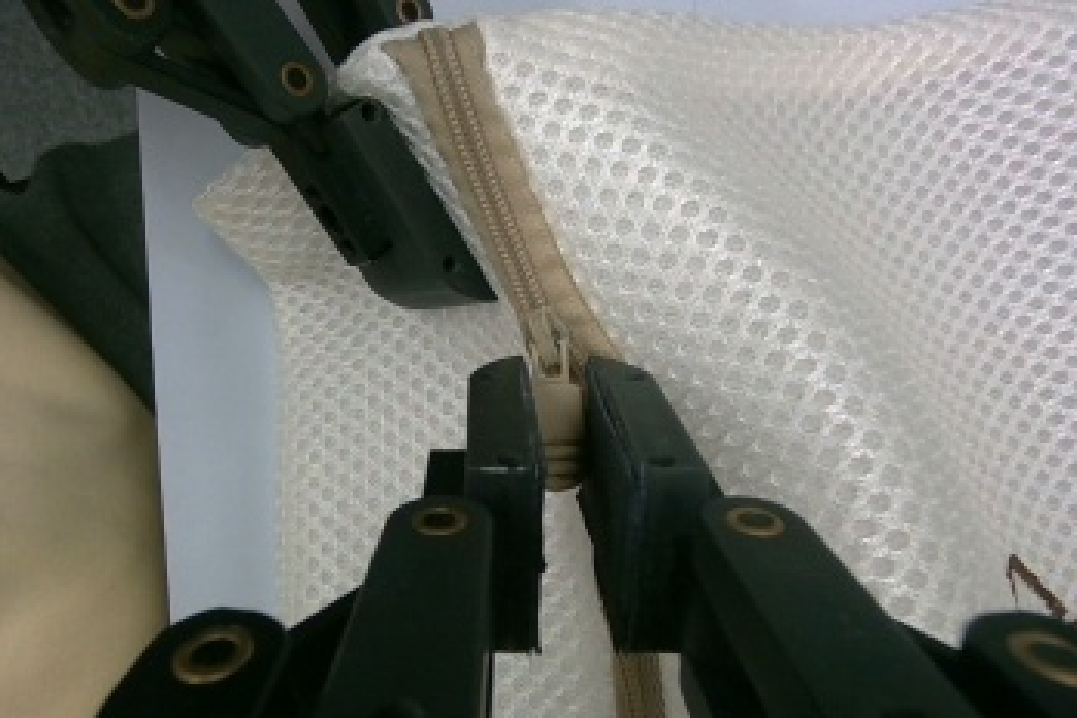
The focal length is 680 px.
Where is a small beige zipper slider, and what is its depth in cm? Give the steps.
Position in the image: (558, 397)
Edge pixels: (545, 307), (571, 488)
Size in pixels = √((571 − 545)² + (488 − 307)²) = 183 px
Physical size ≈ 2.6 cm
Depth = focal length × physical size ÷ size in pixels = 680 × 2.6 ÷ 183 = 9.7 cm
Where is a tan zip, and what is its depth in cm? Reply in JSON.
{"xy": [441, 57], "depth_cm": 9.6}
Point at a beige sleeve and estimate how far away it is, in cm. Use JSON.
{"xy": [4, 574], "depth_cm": 17.0}
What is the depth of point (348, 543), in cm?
13.4
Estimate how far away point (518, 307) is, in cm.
9.8
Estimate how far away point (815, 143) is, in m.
0.16
